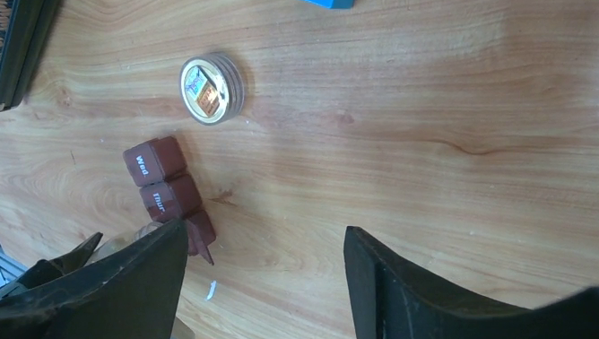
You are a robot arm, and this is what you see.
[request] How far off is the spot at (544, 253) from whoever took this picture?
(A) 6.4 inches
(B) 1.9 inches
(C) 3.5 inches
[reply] A
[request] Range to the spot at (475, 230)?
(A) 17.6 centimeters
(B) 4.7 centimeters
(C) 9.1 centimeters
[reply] A
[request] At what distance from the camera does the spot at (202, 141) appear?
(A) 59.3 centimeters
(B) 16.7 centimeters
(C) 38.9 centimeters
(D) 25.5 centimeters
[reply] D
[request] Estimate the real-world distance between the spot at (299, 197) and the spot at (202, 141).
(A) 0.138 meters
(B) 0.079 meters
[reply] B
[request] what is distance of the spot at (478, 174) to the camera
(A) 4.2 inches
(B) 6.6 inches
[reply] B
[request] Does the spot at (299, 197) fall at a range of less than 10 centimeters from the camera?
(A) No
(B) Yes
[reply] A
